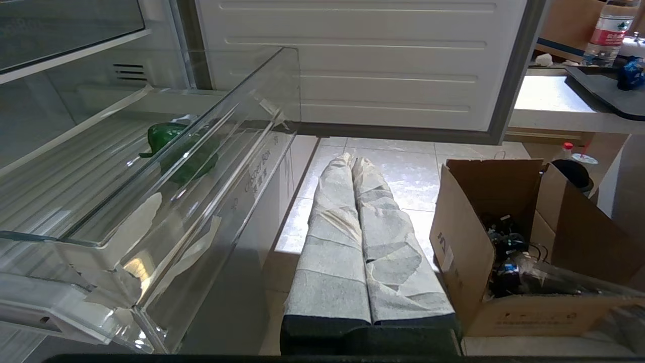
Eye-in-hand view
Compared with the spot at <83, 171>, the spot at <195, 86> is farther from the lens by 13.2cm.
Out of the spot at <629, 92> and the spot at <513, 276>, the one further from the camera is the spot at <513, 276>.
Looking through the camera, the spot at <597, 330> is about 109.7cm away.
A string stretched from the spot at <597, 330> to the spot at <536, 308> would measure 31.6cm.
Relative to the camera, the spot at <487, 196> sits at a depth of 135.6cm.
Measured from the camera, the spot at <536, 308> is 99.1cm away.
